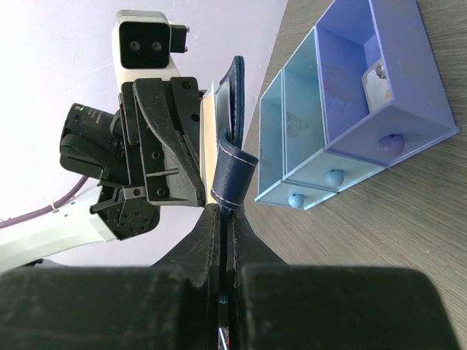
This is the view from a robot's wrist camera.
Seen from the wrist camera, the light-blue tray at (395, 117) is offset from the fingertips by 12.5 cm right.
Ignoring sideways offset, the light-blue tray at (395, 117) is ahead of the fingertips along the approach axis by 10.2 cm.
